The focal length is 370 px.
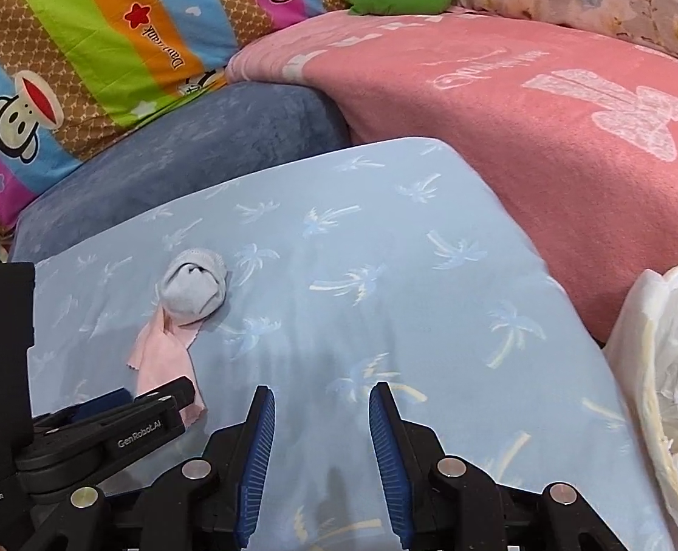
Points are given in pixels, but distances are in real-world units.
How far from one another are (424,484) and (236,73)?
3.449 ft

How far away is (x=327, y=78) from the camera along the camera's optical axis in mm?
624

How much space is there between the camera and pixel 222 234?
362 mm

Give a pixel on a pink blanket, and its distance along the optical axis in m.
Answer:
[592, 155], 0.296 m

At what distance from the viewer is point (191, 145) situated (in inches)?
24.83

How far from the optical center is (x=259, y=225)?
0.359 m

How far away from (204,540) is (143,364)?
217 millimetres

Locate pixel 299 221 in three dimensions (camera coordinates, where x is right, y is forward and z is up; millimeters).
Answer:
(-36, 349, 51)

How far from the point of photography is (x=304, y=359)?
0.241m

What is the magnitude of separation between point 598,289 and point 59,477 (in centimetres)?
46.7

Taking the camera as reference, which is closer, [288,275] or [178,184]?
[288,275]

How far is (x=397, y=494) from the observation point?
0.253ft

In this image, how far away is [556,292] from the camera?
23.8 centimetres

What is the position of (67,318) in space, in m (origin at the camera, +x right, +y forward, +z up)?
(-0.304, 0.341, -0.041)

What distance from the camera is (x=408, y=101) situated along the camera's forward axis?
19.02 inches

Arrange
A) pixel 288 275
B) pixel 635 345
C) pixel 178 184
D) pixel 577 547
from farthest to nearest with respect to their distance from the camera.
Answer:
pixel 178 184 → pixel 288 275 → pixel 635 345 → pixel 577 547

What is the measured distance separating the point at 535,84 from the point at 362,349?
410 millimetres

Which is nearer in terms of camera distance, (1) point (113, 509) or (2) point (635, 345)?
(1) point (113, 509)
